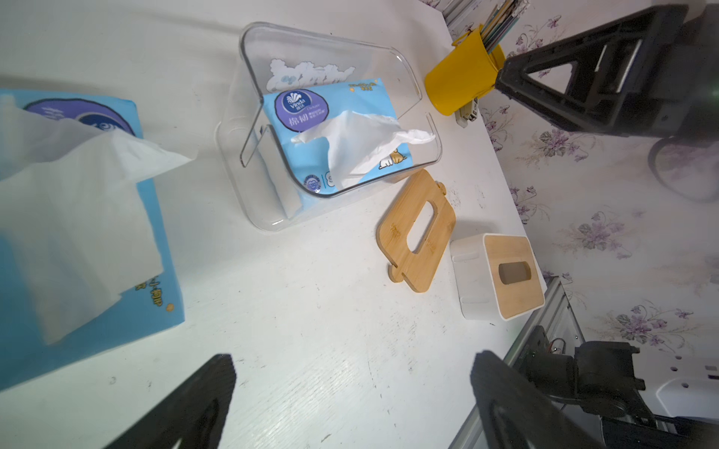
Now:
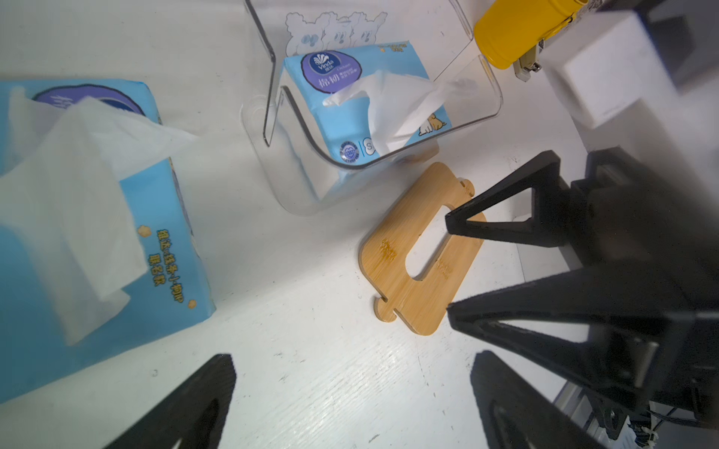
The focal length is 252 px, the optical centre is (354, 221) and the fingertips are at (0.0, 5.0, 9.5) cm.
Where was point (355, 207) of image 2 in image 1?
[319, 226]
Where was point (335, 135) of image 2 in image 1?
[300, 165]
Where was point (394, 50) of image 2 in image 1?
[364, 89]
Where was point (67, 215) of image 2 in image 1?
[85, 222]
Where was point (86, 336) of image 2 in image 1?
[65, 337]
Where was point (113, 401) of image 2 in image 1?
[66, 409]
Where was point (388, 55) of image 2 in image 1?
[356, 94]
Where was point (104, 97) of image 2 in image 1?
[95, 112]
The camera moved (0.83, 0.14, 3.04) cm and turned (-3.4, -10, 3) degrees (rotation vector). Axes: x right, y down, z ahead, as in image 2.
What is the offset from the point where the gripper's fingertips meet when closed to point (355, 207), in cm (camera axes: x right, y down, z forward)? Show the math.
Same point in image 1: (319, 226)
Lens distortion: small
Corrected for the turn = (319, 226) rotated by (3.4, 10, -3) degrees = (363, 212)
Parallax in x = 363 − 355 = 8 px, too small to triangulate
Depth by eye ≈ 25.2 cm
Right of the camera = (x − centre x) × depth / focal length = (355 − 354) × 25.2 / 252 = 0.1 cm
Down from the camera = (y − centre y) × depth / focal length = (207 − 221) × 25.2 / 252 = -1.4 cm
From the fingertips = (right, down, depth) − fingertips = (0.1, -1.4, 25.2) − (0.0, 5.0, 9.5) = (0.1, -6.4, 15.7) cm
Between the fingers? no
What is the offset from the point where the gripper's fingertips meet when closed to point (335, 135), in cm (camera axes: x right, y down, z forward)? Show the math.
Same point in image 1: (300, 165)
Lens distortion: small, but non-square pixels can throw off triangulation
Depth by eye ≈ 18.2 cm
Right of the camera ≈ -1.4 cm
Down from the camera ≈ -5.8 cm
From the fingertips = (right, down, depth) − fingertips = (-1.4, -5.8, 18.2) − (0.0, 5.0, 9.5) = (-1.4, -10.8, 8.7) cm
Between the fingers? no
